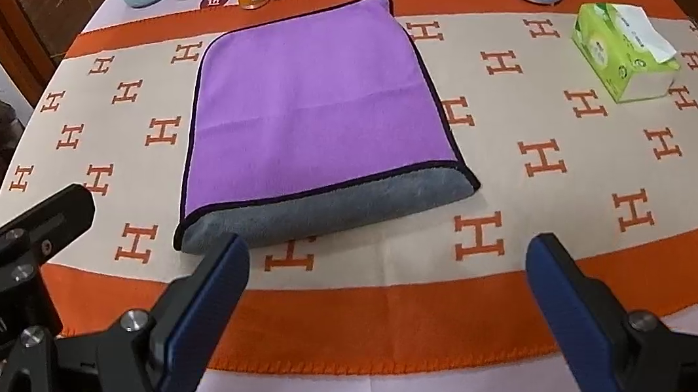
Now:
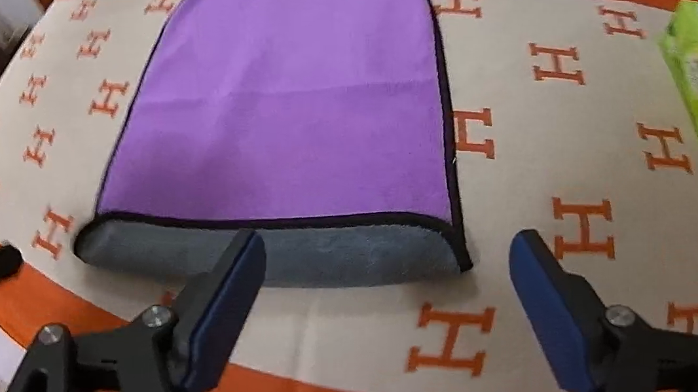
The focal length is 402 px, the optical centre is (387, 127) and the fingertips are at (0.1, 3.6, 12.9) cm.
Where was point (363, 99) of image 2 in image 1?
[378, 102]
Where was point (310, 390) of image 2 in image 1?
[397, 291]
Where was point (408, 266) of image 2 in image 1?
[440, 192]
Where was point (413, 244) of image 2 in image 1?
[441, 178]
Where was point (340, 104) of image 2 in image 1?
[362, 108]
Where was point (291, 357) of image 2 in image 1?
[378, 272]
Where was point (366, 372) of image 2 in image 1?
[431, 268]
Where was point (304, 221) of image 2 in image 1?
[365, 178]
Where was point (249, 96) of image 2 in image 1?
[294, 111]
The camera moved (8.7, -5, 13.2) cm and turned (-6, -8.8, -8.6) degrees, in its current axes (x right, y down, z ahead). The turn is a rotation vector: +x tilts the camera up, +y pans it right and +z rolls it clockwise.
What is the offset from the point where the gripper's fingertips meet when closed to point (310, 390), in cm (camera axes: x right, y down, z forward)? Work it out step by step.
Match in image 1: (397, 291)
Lens distortion: too large to triangulate
Depth: about 20.2 cm
Right of the camera: about -4.7 cm
Down from the camera: about 15.9 cm
From the fingertips = (right, down, depth) - fingertips = (-4.7, 15.9, 20.2) - (0.1, 3.6, 12.9) = (-4.8, 12.3, 7.3) cm
Is that point where the fingertips would close? no
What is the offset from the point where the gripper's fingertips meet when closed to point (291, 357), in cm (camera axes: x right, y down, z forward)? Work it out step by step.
Match in image 1: (378, 272)
Lens distortion: too large to triangulate
Depth: about 21.4 cm
Right of the camera: about -6.0 cm
Down from the camera: about 14.3 cm
From the fingertips = (right, down, depth) - fingertips = (-6.0, 14.3, 21.4) - (0.1, 3.6, 12.9) = (-6.1, 10.7, 8.5) cm
Is that point where the fingertips would close? no
